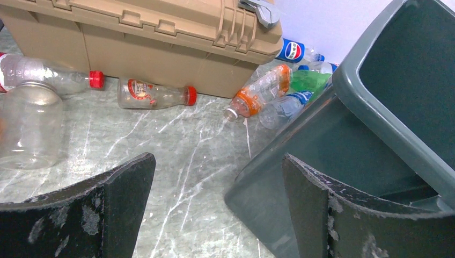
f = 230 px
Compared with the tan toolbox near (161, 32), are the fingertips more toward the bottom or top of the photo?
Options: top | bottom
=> bottom
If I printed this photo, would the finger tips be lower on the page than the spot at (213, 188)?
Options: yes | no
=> no
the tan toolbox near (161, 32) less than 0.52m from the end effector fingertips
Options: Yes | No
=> Yes
